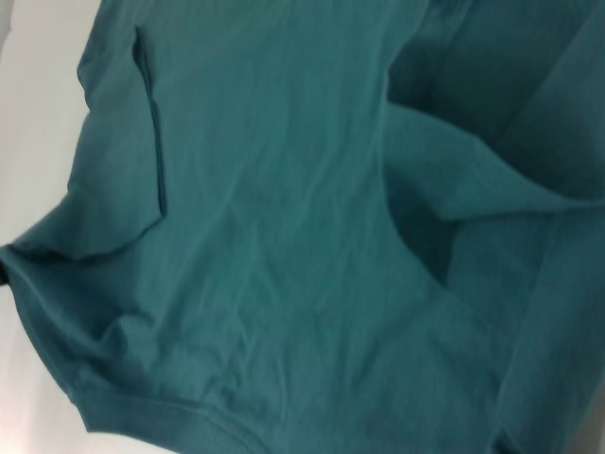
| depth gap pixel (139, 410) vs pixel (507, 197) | 0.150 m |
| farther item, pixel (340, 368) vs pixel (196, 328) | pixel (196, 328) |
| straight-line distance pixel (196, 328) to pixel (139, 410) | 0.070 m |
